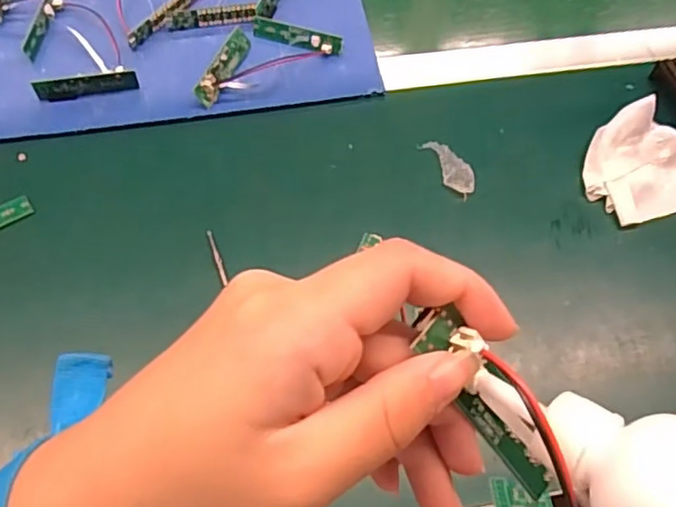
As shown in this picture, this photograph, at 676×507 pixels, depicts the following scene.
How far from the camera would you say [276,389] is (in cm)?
13.7

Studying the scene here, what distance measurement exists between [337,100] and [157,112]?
15.5 cm

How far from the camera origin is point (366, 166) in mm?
507

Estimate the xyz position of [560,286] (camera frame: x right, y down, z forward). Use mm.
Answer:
(168, 25, 466)

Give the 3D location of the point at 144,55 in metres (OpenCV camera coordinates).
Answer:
(-0.173, -0.176, 0.547)

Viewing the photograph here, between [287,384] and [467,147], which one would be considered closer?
[287,384]

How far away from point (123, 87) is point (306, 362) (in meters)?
0.448

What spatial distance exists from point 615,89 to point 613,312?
22.6 centimetres

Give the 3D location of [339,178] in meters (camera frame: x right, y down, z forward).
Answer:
(0.001, -0.061, 0.502)

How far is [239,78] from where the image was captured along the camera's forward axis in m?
0.534

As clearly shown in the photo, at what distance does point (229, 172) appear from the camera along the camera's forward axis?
1.635 feet

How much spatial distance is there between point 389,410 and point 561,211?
393 mm

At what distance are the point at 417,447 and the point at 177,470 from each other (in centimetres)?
7.4

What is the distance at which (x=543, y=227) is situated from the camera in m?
0.489

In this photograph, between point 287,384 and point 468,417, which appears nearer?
point 287,384

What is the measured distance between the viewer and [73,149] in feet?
1.643

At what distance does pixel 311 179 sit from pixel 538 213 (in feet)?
0.606

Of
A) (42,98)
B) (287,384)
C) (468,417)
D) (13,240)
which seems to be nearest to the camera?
(287,384)

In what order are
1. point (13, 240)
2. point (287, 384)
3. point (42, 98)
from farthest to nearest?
point (42, 98) → point (13, 240) → point (287, 384)

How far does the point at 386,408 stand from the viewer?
0.148 m

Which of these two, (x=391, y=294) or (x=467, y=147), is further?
(x=467, y=147)

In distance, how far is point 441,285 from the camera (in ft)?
0.520

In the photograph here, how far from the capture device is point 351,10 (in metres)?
0.590
